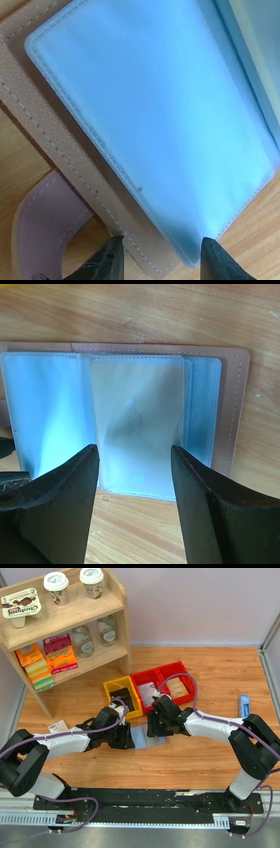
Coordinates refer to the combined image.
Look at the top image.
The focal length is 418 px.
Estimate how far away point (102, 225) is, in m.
0.15
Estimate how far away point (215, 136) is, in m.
0.14
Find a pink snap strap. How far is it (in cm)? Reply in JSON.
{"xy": [41, 227], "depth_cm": 13.3}
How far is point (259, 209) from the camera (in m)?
0.18
